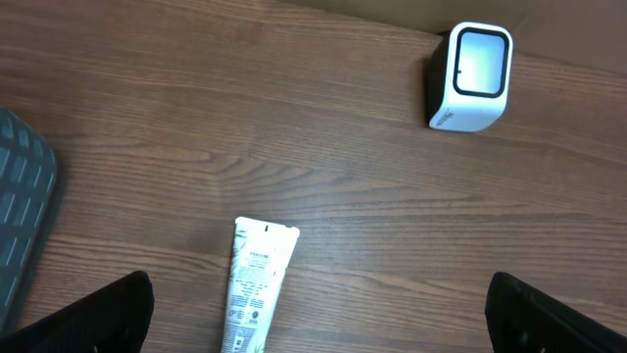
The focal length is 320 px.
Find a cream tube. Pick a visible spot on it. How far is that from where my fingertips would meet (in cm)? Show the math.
Where the fingertips would meet: pixel (312, 290), depth ≈ 9.5 cm
Cream tube: pixel (265, 241), depth ≈ 36.9 cm
Forward = object depth - fingertip depth = 36.9 - 9.5 = 27.4 cm
Right of the fingertips ≈ -5.8 cm
Down from the fingertips ≈ 4.1 cm
Distance = sqrt(forward^2 + right^2 + down^2) = sqrt(27.4^2 + (-5.8)^2 + 4.1^2) = 28.3 cm
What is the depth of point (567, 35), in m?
0.48
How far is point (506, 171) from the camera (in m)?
0.46
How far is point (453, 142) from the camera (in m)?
0.46
